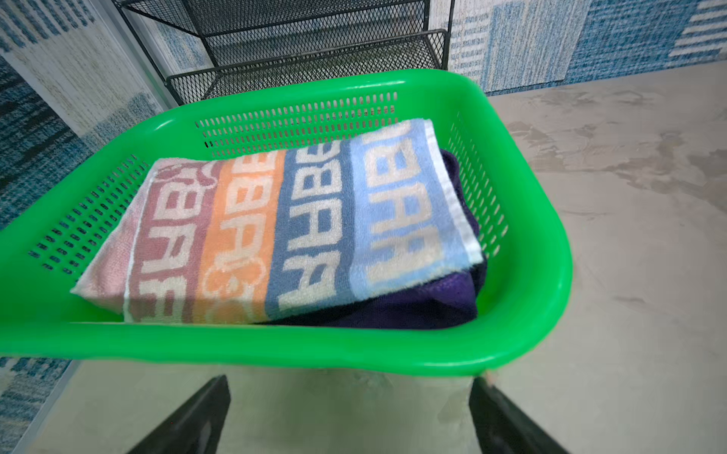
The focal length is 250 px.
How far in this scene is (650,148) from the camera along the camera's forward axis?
269mm

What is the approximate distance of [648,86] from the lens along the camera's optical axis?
1.117ft

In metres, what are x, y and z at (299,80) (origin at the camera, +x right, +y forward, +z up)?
(-0.078, 0.399, 0.204)

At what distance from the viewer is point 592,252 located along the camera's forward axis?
0.208 meters

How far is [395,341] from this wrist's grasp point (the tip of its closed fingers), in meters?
0.020

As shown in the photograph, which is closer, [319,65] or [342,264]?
[342,264]

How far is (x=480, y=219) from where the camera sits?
16.8 cm

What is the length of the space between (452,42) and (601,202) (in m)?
0.286

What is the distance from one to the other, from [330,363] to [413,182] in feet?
0.400

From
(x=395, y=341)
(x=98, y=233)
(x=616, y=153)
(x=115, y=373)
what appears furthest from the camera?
(x=616, y=153)

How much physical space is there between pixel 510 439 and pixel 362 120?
0.271 m

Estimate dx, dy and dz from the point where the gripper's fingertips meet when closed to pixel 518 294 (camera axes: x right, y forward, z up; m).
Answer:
(0.072, 0.013, 0.021)

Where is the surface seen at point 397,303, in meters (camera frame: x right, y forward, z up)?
(0.026, 0.138, -0.043)

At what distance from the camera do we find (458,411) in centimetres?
15.8

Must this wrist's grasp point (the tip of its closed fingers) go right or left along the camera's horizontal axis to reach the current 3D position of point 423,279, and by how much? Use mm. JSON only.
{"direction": "right", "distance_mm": 37}

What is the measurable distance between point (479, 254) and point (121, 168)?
34.5 centimetres

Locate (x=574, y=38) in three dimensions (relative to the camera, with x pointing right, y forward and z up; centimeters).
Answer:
(33.2, 37.3, 24.8)

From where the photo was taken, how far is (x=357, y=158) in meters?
0.204

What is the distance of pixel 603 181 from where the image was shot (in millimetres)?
252

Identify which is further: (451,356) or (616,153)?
(616,153)

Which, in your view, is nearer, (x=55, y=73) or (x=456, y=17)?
(x=55, y=73)

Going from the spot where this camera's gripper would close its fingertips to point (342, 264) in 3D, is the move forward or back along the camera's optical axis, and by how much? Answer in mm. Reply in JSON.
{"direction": "forward", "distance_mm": 56}

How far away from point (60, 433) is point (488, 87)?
613 millimetres

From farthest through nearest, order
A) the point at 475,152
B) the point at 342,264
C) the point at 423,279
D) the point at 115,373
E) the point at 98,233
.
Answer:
the point at 98,233 > the point at 115,373 > the point at 475,152 > the point at 342,264 > the point at 423,279

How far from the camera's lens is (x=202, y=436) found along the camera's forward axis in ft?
0.250

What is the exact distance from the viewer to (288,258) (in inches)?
6.81

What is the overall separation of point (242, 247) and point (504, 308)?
0.169 m
